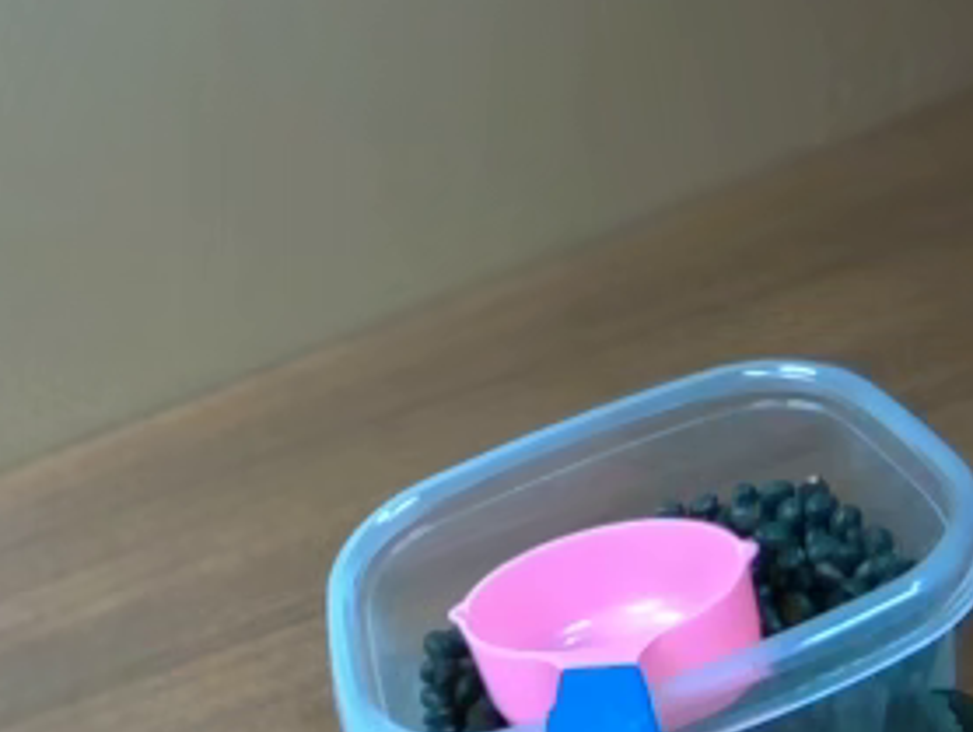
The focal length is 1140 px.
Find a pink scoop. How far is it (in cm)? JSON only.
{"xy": [628, 593], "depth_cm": 29.2}
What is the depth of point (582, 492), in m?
0.34
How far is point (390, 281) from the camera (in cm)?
63.2
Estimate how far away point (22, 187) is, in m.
0.59
